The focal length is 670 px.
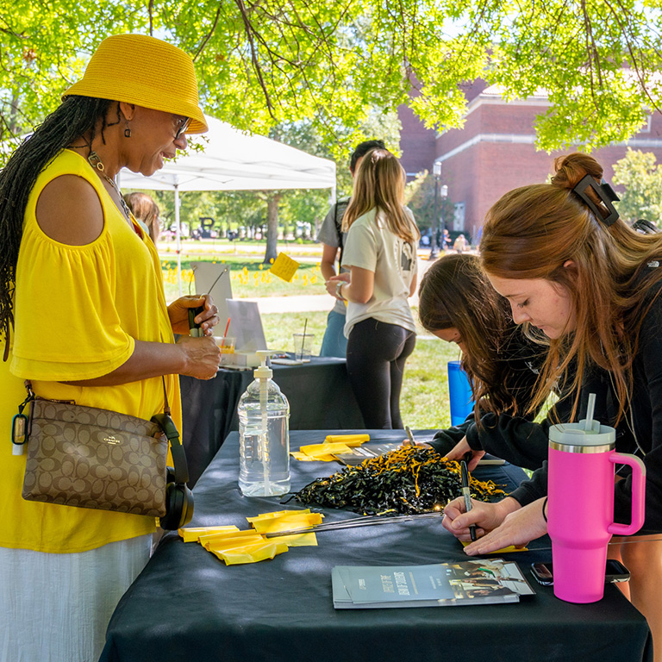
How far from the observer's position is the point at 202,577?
102cm

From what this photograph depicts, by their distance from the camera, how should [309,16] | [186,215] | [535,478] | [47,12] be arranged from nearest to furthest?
[535,478], [47,12], [309,16], [186,215]

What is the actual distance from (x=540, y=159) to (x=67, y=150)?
24.0 m

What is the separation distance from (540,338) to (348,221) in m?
1.57

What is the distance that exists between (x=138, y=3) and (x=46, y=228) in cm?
314

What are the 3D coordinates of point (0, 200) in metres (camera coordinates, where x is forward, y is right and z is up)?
(1.11, -0.55, 0.22)

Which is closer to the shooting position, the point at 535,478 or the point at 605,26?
the point at 535,478

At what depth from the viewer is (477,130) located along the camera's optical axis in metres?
23.5

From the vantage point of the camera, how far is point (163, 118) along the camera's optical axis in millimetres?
1254

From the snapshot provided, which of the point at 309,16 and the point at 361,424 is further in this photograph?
the point at 309,16

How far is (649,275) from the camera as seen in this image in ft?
3.56

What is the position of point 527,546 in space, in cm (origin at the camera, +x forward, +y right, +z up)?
(113, 33, -36)

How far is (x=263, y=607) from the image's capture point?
93 centimetres

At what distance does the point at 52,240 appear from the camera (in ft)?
3.47

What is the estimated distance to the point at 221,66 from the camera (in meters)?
4.06

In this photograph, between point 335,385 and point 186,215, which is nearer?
point 335,385

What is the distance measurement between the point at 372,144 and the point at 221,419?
145 centimetres

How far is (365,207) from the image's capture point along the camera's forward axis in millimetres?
2887

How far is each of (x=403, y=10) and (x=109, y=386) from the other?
140 inches

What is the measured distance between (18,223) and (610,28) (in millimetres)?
4003

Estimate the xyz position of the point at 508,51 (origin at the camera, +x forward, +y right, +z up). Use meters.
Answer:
(4.27, 1.14, 1.79)

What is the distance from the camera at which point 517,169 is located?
2331cm

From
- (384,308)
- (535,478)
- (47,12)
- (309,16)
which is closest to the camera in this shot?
(535,478)
